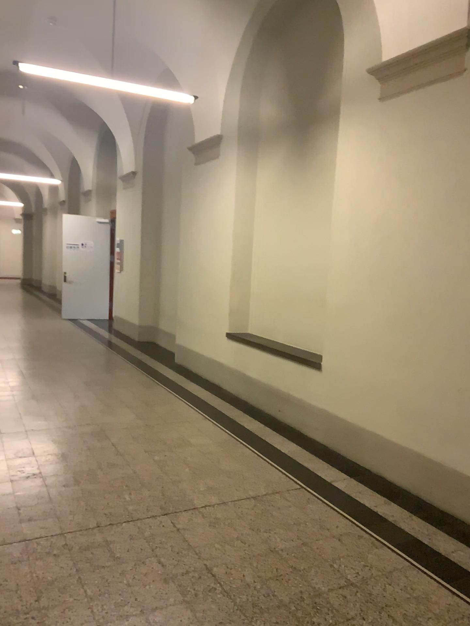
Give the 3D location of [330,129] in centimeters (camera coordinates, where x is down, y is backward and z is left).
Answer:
(-146, -432, -79)

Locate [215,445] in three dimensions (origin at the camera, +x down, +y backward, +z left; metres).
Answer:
(1.15, -4.34, 0.15)

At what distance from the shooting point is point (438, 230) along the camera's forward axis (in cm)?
346

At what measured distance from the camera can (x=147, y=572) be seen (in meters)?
2.56

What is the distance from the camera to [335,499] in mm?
3461

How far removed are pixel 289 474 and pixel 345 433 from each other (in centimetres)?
78

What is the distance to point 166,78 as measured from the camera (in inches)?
192

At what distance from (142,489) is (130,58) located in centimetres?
360

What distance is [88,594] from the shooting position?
239 cm

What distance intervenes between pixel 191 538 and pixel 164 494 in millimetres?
558

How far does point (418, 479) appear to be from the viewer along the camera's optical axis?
3617 millimetres

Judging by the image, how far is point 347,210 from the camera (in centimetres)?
430

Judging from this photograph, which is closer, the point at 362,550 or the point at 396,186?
the point at 362,550

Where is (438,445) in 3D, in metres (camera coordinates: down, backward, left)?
(0.92, -3.48, -1.36)

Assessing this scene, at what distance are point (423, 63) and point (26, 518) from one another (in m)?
3.81

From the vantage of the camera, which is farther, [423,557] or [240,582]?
[423,557]

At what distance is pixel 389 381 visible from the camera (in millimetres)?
3881

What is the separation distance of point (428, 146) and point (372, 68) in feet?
2.87

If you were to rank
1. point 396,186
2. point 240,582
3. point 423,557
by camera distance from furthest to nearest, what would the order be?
point 396,186
point 423,557
point 240,582

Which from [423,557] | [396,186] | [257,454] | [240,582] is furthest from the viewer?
[257,454]

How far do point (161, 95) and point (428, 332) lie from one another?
3033 millimetres

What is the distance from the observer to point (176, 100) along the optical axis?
185 inches
